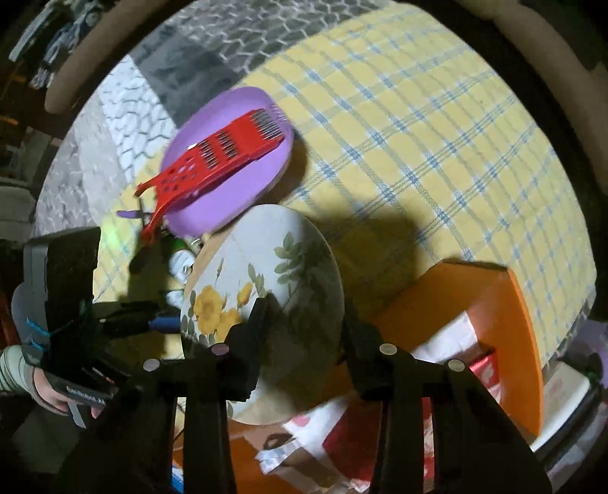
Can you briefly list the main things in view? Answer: Red grater, purple dish, flower-patterned oval item, orange box, checked cloth, black grippers
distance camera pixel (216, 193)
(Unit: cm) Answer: 18.7
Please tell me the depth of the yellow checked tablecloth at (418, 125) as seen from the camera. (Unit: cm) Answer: 16.5
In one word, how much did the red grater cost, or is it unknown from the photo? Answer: Unknown
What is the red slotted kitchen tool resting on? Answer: It is resting on the purple oval dish.
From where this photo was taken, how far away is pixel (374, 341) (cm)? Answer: 8.5
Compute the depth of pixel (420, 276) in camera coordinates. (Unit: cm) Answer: 16.7
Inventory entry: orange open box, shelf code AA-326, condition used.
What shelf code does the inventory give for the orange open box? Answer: AA-326
